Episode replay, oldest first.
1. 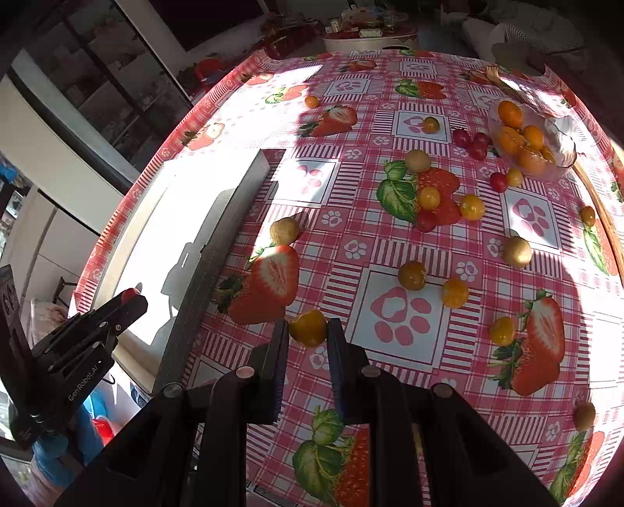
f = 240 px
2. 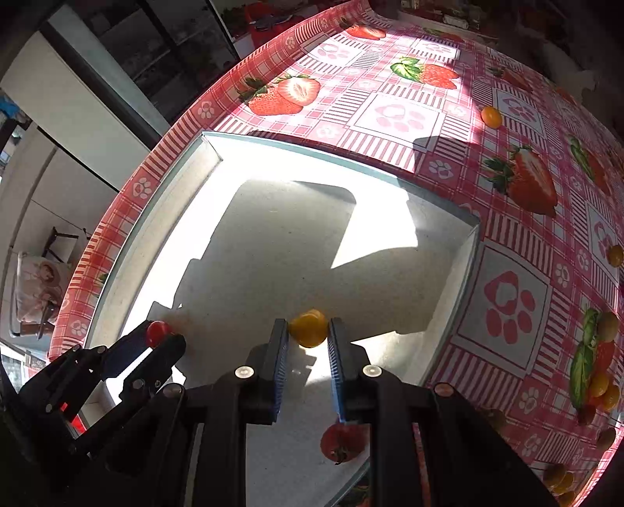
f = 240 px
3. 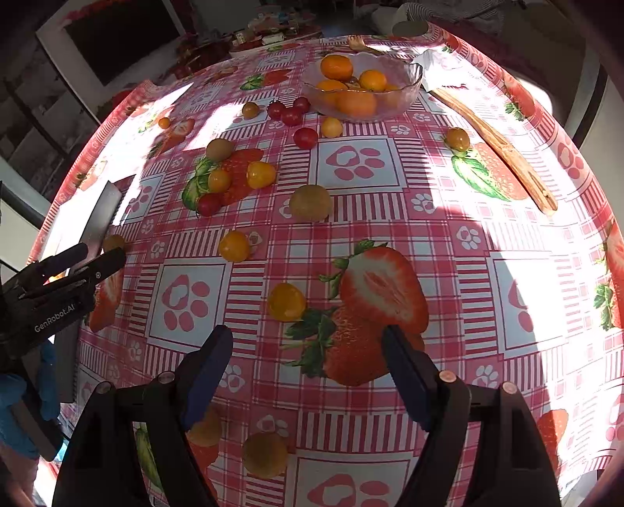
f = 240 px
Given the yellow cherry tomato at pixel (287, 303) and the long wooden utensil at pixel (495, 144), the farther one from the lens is the long wooden utensil.
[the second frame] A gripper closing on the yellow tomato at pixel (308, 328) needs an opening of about 2.0 cm.
